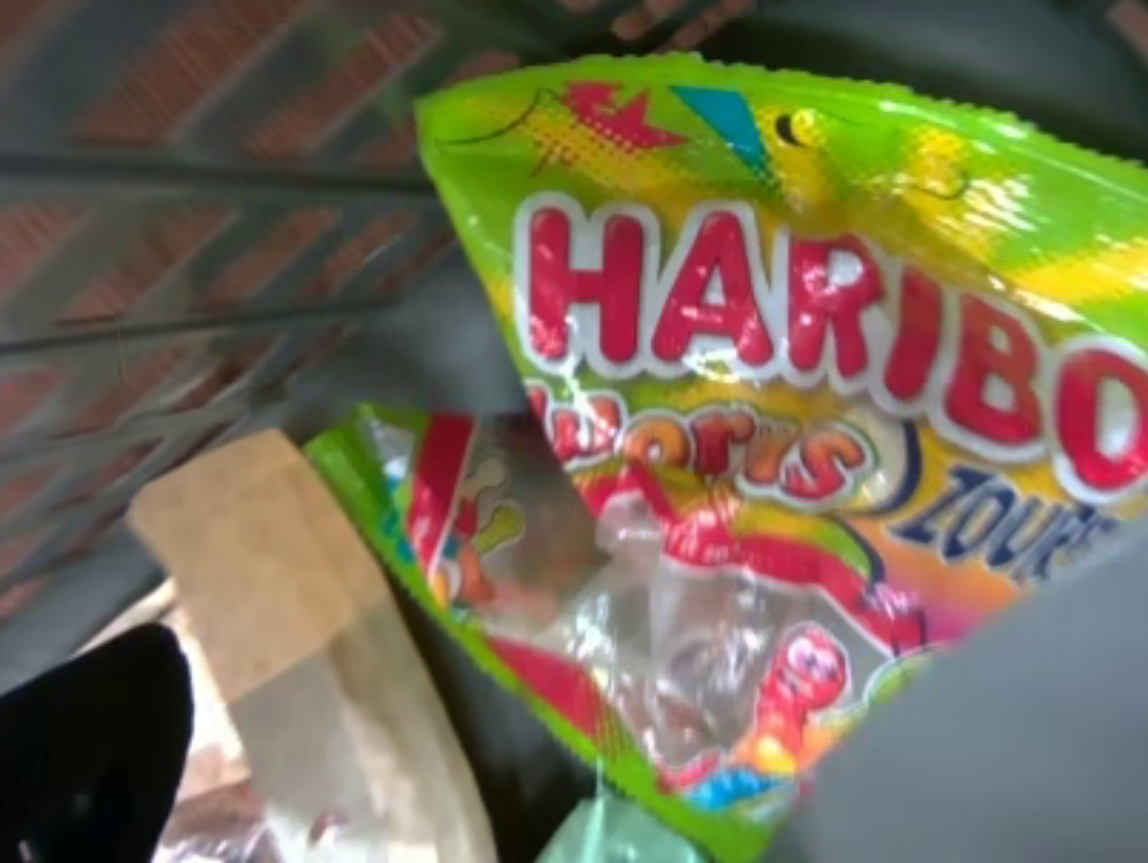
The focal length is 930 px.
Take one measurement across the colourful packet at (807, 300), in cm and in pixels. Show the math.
Actual size ≈ 12.4 cm
Opposite edges: (432, 604), (1023, 126)
Size in pixels = √((1023 - 432)² + (604 - 126)²) = 760 px
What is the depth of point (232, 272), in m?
0.136
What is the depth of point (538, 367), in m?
0.145
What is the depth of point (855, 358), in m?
0.133
